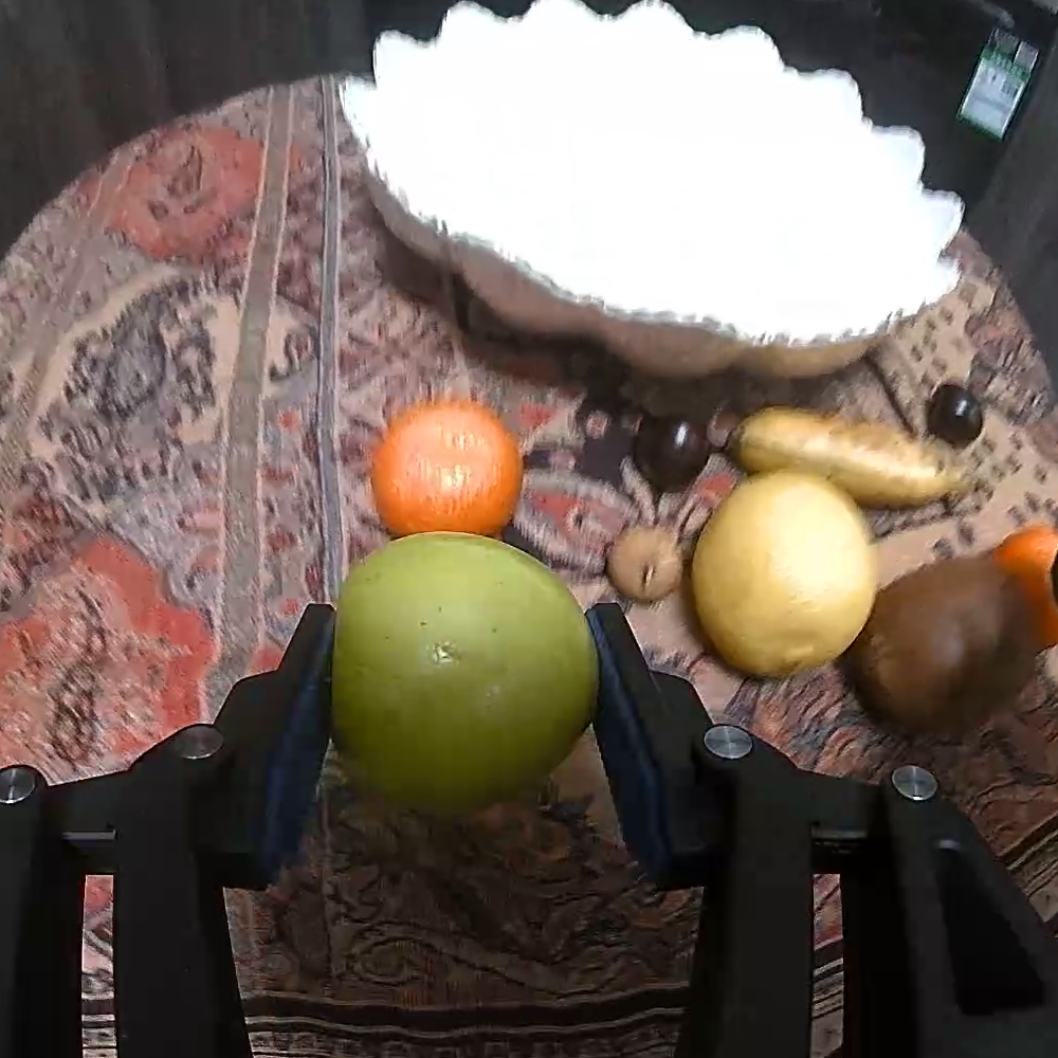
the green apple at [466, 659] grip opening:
1.6 inches
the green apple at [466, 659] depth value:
3.5 inches
